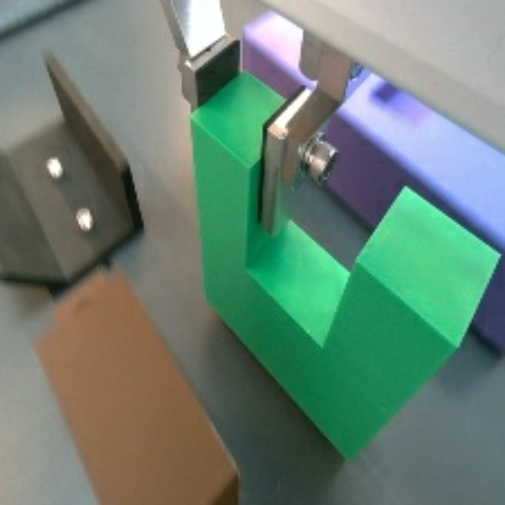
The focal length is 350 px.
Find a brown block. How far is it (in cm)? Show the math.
Position in the image: (158, 470)
Opposite edges: (76, 446), (196, 397)
Span in pixels = √((196 − 76)² + (446 − 397)²) = 130 px
True span ≈ 3.2 cm
Distance from the camera = focal length × true span / span in pixels = 350 × 3.2 / 130 = 8.6 cm
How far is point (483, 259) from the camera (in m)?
0.10
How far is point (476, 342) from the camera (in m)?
0.21
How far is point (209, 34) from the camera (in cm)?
12.9
